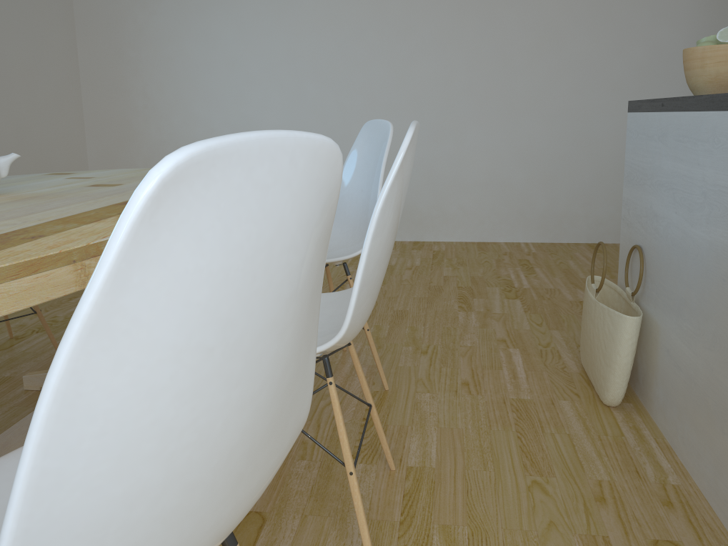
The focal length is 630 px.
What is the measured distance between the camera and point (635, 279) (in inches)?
82.8

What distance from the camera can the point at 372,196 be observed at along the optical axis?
2105mm

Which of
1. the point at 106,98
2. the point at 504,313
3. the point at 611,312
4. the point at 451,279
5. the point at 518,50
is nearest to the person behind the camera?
the point at 611,312

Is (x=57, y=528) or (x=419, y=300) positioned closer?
(x=57, y=528)

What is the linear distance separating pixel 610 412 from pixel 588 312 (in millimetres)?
330

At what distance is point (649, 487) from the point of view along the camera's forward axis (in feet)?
5.24

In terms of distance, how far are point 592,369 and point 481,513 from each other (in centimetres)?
80

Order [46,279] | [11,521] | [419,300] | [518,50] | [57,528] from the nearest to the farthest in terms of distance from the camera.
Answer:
[11,521], [57,528], [46,279], [419,300], [518,50]

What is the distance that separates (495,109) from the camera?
4.35 m

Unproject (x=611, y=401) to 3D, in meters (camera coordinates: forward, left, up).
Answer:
(1.98, -0.77, -0.40)

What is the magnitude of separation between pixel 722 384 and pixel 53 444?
1.44m

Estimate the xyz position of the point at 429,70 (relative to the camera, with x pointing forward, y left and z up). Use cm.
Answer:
(435, -46, 142)

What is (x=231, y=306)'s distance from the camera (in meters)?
0.51

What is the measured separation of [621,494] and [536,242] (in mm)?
3127

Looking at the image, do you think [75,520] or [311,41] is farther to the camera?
[311,41]

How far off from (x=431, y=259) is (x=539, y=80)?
1.47 meters

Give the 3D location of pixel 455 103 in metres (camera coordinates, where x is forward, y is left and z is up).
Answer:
(4.38, -0.64, 1.19)

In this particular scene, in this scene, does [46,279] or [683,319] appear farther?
[683,319]

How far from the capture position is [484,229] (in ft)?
15.0

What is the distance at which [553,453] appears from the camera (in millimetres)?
1757

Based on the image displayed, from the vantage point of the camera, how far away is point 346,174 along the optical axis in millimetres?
2309

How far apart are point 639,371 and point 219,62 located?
3638mm

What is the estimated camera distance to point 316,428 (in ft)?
6.28
